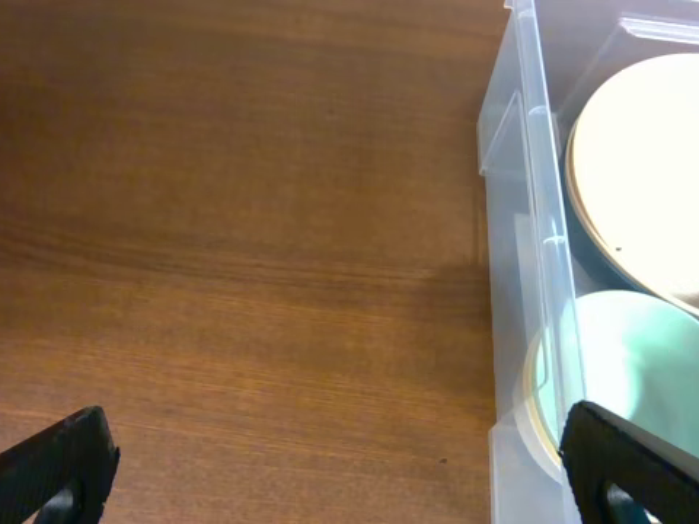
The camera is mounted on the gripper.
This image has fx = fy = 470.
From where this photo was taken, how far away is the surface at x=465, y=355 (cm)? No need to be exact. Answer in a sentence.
The surface at x=465, y=355 is at a depth of 33 centimetres.

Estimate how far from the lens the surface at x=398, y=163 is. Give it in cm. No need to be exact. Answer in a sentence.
Relative to the camera, the surface at x=398, y=163 sits at a depth of 40 centimetres.

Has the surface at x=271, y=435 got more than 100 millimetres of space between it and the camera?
Yes.

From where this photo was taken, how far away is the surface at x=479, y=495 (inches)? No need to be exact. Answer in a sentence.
Seen from the camera, the surface at x=479, y=495 lies at a depth of 11 inches.

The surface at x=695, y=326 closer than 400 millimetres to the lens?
Yes.

